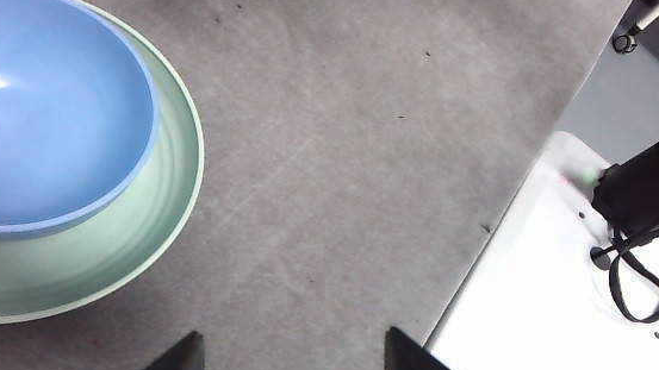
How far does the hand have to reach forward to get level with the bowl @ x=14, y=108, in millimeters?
181
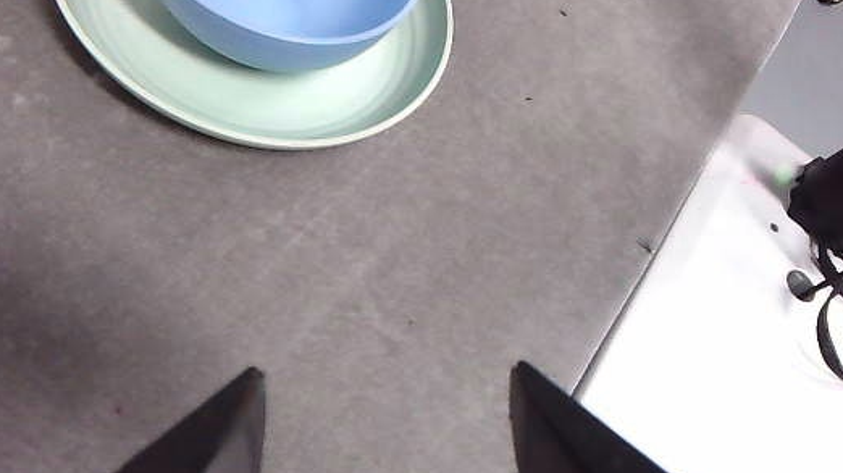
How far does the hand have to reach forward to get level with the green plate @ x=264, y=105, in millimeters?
247
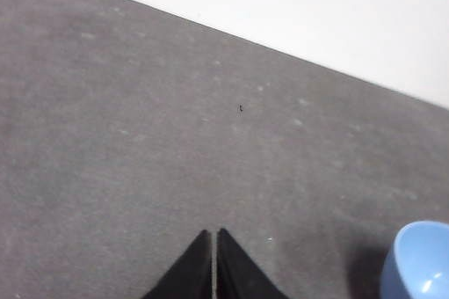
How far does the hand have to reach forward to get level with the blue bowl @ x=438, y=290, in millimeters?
140
